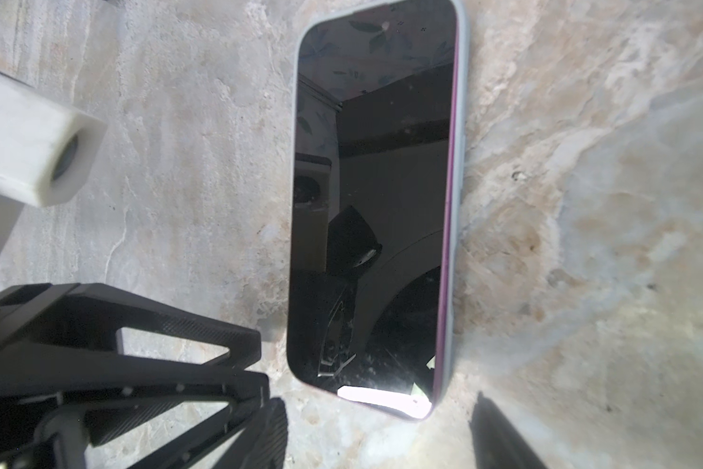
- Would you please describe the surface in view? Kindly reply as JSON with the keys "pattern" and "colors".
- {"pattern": "marbled", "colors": ["beige", "gray", "brown"]}
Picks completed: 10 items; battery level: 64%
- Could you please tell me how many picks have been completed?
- 10 items
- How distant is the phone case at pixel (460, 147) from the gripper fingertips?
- 9.0 cm
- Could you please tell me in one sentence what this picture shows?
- A smartphone with a dark, reflective screen lies face up on a marbled beige and gray surface, with black gripper parts at the lower edge and a white object at the left.
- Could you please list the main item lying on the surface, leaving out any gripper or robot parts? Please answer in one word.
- Phone
